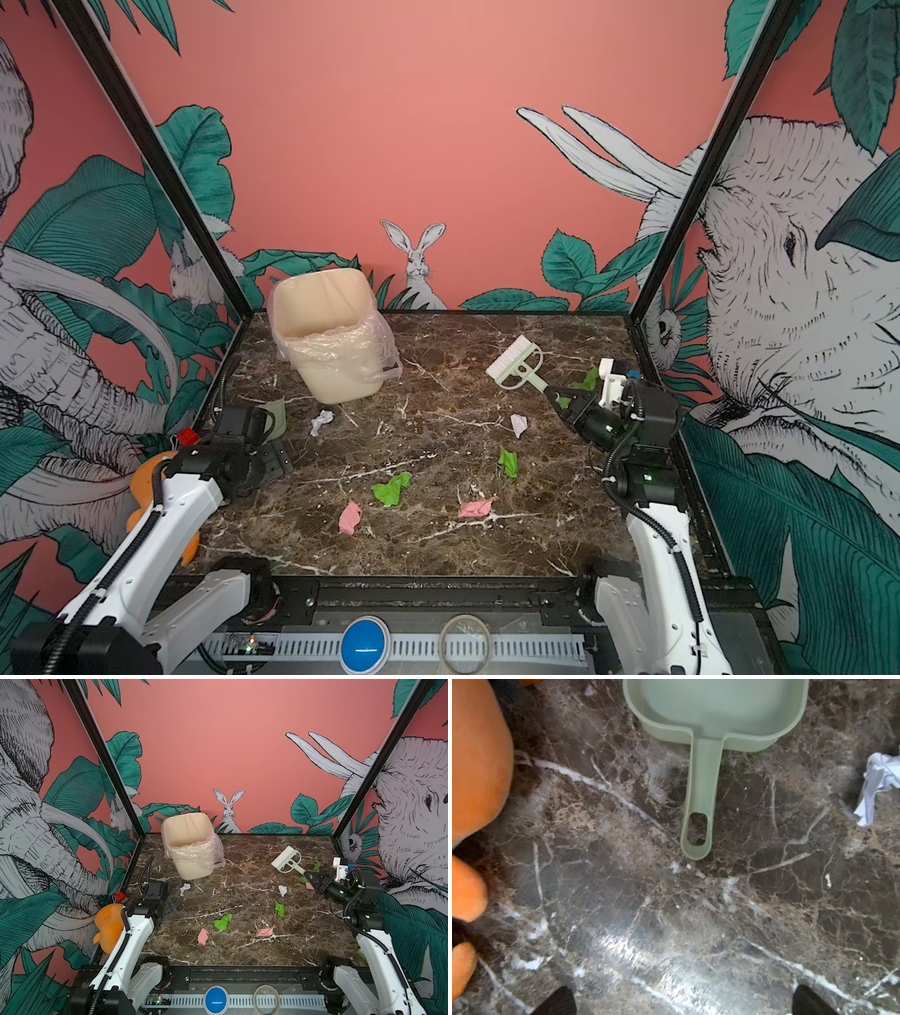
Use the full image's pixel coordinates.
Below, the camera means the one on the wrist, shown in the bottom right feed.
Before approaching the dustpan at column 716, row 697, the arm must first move three centimetres to the right and eleven centimetres up.
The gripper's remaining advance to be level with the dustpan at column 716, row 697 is fifteen centimetres.
